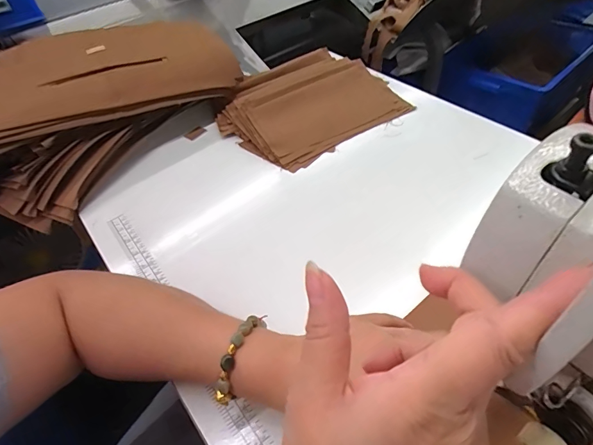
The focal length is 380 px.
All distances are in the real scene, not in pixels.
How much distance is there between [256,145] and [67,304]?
32.5 cm

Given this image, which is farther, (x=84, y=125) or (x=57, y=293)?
(x=84, y=125)

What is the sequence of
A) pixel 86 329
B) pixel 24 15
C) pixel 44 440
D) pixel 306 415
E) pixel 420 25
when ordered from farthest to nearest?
pixel 420 25 > pixel 24 15 > pixel 44 440 > pixel 86 329 > pixel 306 415

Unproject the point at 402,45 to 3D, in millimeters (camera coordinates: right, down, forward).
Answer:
(371, -619, 1318)

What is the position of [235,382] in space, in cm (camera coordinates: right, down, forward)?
(-4.6, 12.1, 28.6)

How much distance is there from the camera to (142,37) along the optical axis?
0.657 m

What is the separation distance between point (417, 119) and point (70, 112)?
0.485 m

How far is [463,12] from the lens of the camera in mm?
987

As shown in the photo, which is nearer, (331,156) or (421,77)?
(331,156)

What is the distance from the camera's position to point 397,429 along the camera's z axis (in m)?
0.131

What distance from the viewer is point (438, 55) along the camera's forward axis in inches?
46.88

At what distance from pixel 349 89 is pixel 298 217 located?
0.696 ft

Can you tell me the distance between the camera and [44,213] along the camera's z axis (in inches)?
18.88

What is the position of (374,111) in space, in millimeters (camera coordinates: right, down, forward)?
(117, -166, 565)

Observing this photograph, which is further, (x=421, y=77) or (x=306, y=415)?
(x=421, y=77)

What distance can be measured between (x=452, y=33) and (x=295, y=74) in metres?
1.131

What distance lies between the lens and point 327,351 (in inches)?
6.33

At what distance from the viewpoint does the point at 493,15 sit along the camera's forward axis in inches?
50.21

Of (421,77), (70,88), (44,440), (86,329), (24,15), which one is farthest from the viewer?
(421,77)

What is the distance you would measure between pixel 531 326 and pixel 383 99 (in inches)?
19.80

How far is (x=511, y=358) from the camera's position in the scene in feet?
0.421

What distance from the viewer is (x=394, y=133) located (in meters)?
0.558

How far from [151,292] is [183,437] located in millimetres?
185
